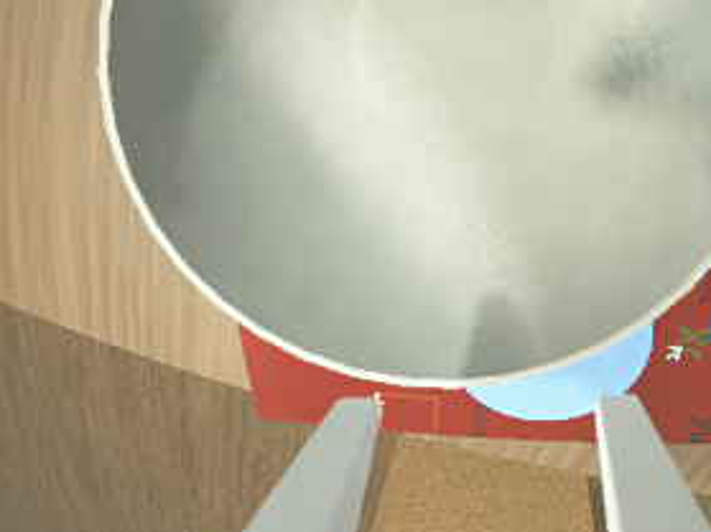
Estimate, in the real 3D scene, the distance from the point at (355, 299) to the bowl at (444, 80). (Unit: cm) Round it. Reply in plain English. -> Roughly 8cm in a straight line.
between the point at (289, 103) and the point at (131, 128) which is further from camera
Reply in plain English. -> I'd go with the point at (289, 103).
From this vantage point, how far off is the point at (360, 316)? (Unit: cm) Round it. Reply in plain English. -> That's 20cm.
